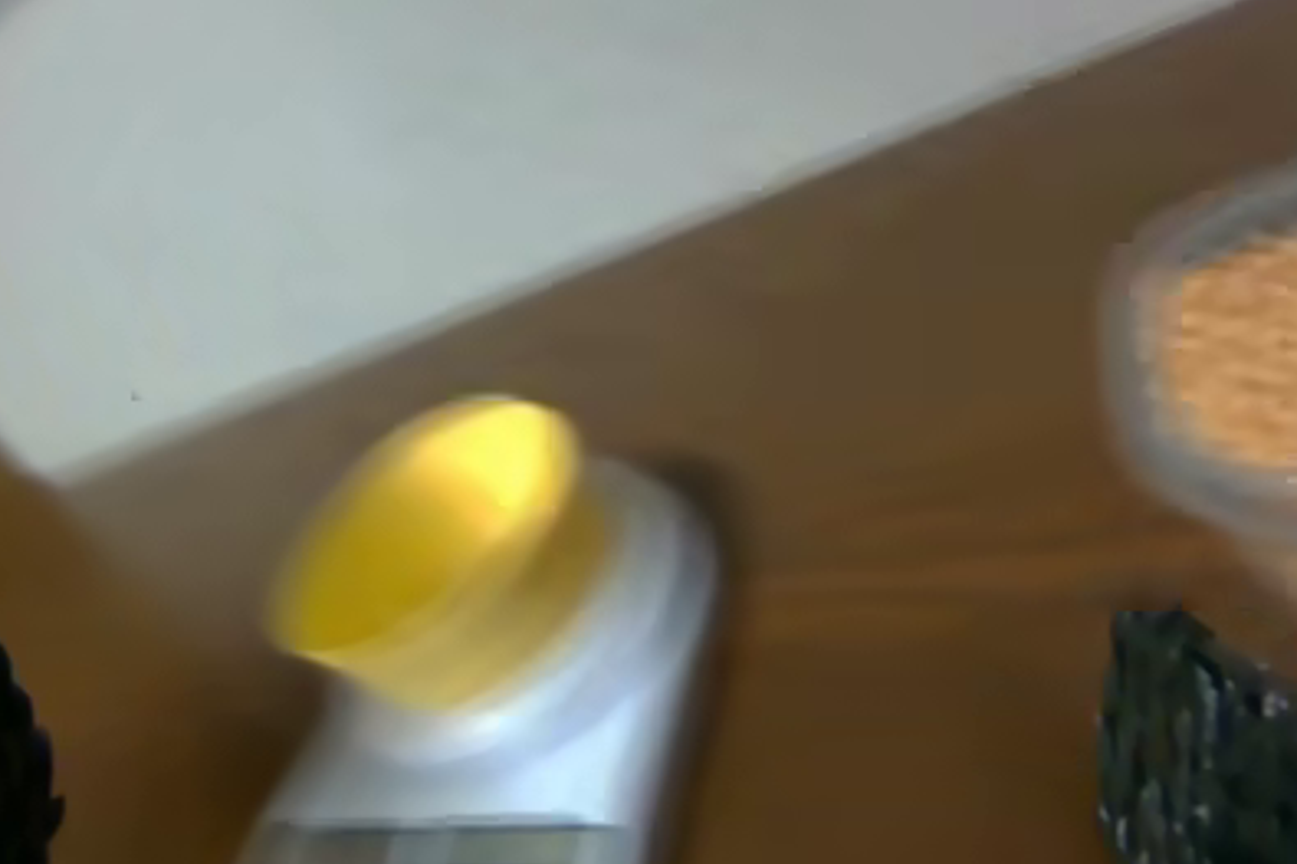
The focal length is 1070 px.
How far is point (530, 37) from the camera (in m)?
0.625
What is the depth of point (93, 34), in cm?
72.6
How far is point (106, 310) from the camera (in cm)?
88.9
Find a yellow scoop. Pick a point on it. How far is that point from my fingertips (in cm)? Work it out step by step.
Where the fingertips would meet: at (539, 747), depth ≈ 9.5 cm
Yellow scoop: at (444, 563), depth ≈ 41.8 cm
Ahead = object depth - fingertip depth = 41.8 - 9.5 = 32.3 cm
Right of the fingertips ≈ -3.8 cm
Down from the fingertips ≈ 4.7 cm
Total distance = √(ahead² + right² + down²) = √(32.3² + (-3.8)² + 4.7²) = 32.9 cm
